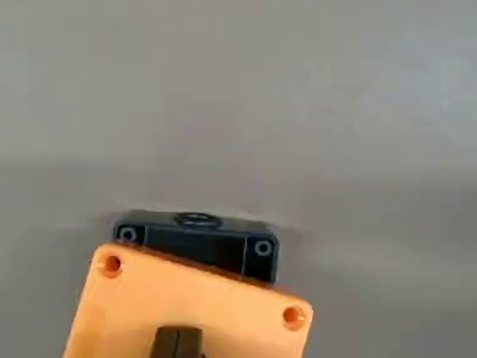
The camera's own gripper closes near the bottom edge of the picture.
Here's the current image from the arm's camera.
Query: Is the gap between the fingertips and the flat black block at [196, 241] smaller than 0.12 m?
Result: Yes.
